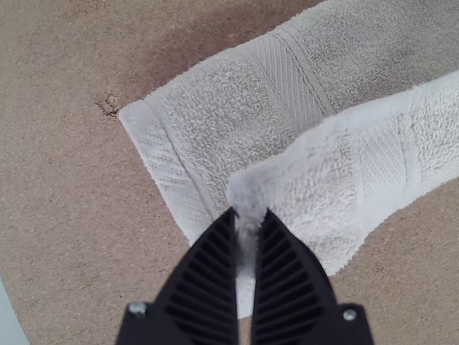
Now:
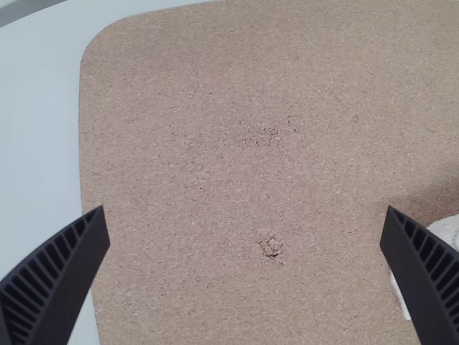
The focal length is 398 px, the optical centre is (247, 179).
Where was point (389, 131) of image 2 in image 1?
out of view
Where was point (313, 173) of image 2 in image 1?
[143, 17]
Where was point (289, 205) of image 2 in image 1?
[121, 56]
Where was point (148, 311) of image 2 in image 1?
[19, 210]
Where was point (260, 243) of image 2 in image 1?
[99, 103]
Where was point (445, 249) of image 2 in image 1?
on the gripper
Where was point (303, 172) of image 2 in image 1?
[132, 19]
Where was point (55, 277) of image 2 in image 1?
on the gripper
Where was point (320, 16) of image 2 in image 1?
out of view
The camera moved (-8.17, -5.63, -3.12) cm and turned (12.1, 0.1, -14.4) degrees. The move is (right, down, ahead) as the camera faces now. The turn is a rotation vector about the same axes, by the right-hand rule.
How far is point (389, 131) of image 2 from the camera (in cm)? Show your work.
In image 1: out of view, so can't triangulate
Estimated depth ~ 25.5 cm
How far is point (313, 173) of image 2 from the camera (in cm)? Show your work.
In image 1: (143, 17)
Lens distortion: too large to triangulate
Estimated depth ~ 24.7 cm
